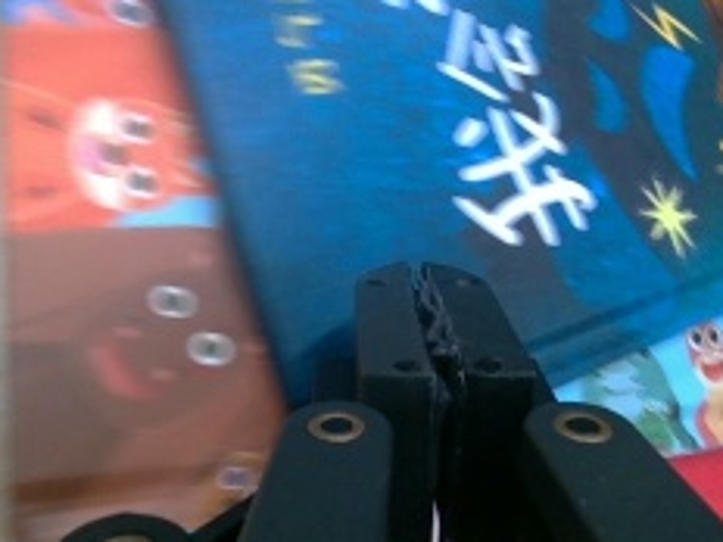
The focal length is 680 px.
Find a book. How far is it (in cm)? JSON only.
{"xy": [141, 372], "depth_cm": 10.5}
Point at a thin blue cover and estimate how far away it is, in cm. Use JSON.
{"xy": [631, 123], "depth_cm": 17.2}
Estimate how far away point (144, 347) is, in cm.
10.6
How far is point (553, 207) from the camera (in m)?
0.15
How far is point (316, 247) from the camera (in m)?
0.11
